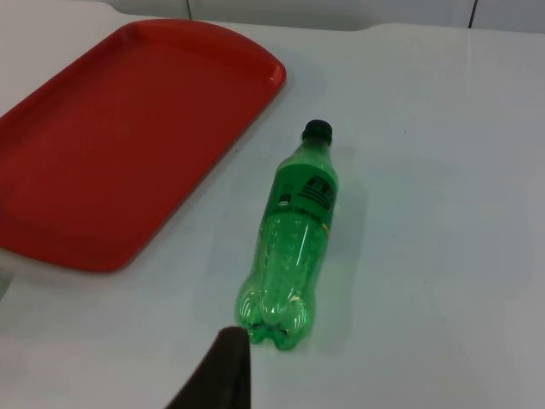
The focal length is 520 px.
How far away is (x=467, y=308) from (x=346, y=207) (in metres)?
0.146

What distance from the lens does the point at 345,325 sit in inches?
16.98

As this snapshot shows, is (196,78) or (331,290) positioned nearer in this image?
(331,290)

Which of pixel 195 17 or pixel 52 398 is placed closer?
pixel 52 398

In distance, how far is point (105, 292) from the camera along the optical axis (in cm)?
46.4

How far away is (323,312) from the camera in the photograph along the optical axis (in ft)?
1.446

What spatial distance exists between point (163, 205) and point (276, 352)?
19.4 cm

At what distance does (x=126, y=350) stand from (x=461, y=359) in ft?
0.871

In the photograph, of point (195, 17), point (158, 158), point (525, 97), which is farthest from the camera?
point (195, 17)

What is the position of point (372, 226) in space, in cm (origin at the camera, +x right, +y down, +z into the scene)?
(9.5, 2.1, 49.9)

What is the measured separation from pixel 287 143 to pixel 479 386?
0.311m

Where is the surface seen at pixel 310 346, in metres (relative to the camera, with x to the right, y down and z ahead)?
(0.031, 0.115, 0.420)

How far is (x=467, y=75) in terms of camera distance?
64.9 cm

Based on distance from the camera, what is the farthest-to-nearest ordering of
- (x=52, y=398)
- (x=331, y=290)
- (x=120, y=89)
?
1. (x=120, y=89)
2. (x=331, y=290)
3. (x=52, y=398)

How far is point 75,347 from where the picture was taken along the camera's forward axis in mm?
429

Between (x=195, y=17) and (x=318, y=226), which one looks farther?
(x=195, y=17)

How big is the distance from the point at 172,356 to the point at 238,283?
84 mm

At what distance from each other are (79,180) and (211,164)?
13.9 cm

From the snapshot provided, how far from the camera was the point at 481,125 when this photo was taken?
0.587m

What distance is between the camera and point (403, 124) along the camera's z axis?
0.594 metres

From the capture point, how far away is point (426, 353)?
412mm

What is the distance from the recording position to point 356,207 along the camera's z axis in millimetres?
516

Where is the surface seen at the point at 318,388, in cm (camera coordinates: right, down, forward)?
(3.5, 14.0, 39.7)
